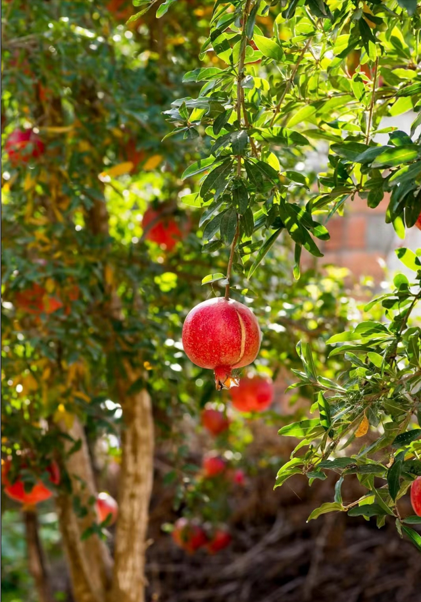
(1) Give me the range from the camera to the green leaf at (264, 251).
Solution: Around 123.0 centimeters
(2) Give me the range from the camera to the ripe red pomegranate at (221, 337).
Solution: Around 118.9 centimeters
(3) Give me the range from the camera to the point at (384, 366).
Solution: Around 120.9 centimeters
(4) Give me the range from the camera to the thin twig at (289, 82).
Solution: Around 128.9 centimeters
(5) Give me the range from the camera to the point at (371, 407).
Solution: Around 119.4 centimeters
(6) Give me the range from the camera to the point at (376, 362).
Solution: Around 121.3 centimeters
